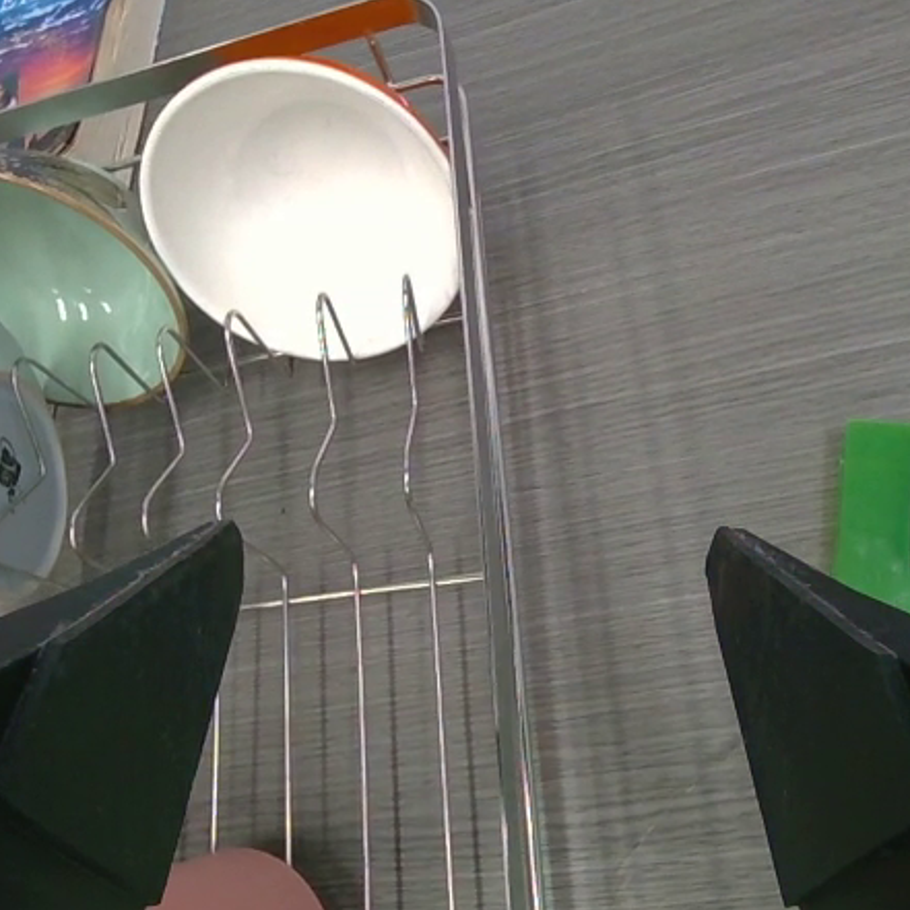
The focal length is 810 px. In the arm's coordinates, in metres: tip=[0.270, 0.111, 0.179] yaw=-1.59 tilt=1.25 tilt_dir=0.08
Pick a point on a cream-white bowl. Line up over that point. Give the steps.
Cream-white bowl: at (294, 184)
Where the gripper would land: (612, 654)
Error right in the picture ≈ -0.090 m
Error up in the picture ≈ 0.155 m
Picture right, in the arm's axes = (cos(yaw), sin(yaw)) = (cos(-1.59), sin(-1.59)) = (-0.019, -1.000)
Picture up, in the arm's axes = (-sin(yaw), cos(yaw)) = (1.000, -0.019)
Move = error right · picture right + error up · picture up = -0.090 · (-0.019, -1.000) + 0.155 · (1.000, -0.019) = (0.157, 0.087) m
Target = tip + move = (0.270, 0.111) + (0.157, 0.087) = (0.427, 0.198) m
Distance to move = √(0.157² + 0.087²) = 0.179 m
Lined up already (within 0.02 m)? 0.179 ≥ 0.02, so no
